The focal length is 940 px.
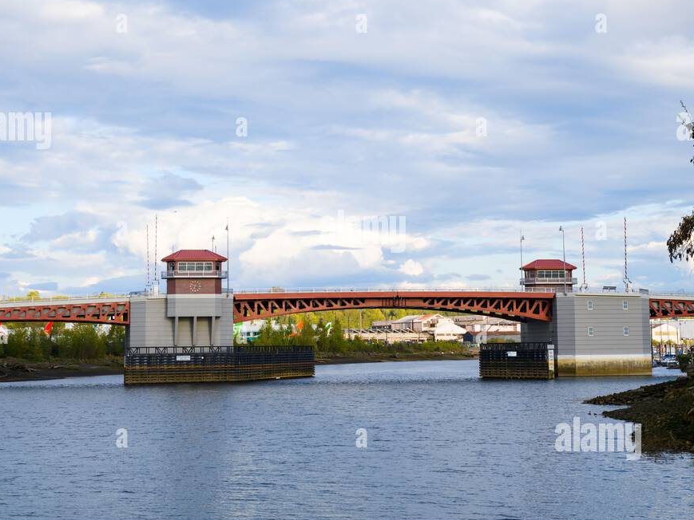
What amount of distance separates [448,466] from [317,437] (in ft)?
44.2

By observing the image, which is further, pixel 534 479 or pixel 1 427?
pixel 1 427

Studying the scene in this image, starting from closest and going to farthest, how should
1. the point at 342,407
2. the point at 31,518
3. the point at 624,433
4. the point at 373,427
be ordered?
the point at 31,518
the point at 624,433
the point at 373,427
the point at 342,407

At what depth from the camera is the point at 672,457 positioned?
38359 mm

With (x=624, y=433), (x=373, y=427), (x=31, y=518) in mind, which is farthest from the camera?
(x=373, y=427)

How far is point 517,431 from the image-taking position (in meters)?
52.9

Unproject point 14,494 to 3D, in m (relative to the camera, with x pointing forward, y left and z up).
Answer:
(32.84, 11.60, -8.19)

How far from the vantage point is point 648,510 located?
27.4 m

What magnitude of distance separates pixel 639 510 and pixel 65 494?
62.8 feet

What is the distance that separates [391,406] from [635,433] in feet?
104

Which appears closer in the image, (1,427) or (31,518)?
(31,518)

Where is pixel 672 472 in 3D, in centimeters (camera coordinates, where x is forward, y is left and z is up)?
(3423, -1200, -784)

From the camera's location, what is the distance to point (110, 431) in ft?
183

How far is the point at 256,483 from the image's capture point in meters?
34.8

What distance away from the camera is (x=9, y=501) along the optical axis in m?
31.3

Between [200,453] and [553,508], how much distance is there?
20933mm

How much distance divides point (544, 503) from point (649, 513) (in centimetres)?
355

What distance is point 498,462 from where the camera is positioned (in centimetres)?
3978

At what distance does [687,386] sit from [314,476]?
3580 centimetres

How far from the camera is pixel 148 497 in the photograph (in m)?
32.0

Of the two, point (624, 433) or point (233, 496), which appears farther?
point (624, 433)

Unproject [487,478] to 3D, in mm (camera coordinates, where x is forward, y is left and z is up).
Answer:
(35087, -5288, -8248)

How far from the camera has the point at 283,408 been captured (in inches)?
2876
